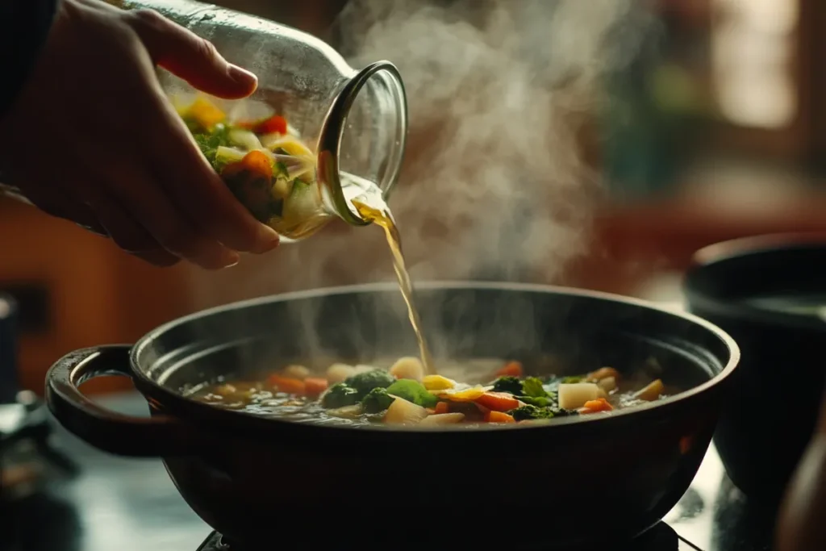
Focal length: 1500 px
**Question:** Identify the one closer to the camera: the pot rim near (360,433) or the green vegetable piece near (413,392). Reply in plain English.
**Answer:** Looks like the pot rim.

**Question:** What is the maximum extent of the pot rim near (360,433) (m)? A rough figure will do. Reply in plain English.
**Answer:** It's 0.26 meters long.

